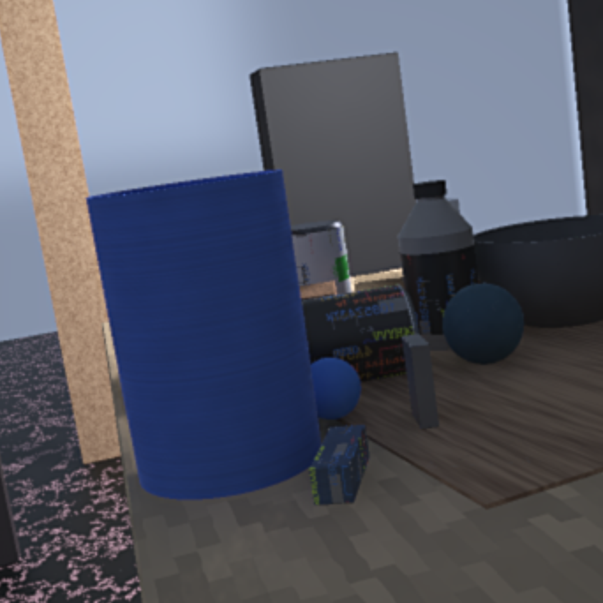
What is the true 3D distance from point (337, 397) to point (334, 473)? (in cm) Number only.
13
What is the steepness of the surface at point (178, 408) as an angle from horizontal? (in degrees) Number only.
90
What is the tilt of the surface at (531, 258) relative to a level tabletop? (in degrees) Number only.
87
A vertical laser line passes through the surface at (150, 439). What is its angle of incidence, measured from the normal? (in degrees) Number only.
89
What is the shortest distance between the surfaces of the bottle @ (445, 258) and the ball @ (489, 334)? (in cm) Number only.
3
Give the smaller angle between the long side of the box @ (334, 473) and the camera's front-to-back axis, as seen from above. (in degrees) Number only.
13
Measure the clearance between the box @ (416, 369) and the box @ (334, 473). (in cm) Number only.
5
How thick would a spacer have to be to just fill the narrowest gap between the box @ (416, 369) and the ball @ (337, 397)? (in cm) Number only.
4
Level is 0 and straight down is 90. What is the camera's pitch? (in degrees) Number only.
10
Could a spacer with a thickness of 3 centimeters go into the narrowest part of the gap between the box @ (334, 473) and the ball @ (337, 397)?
yes
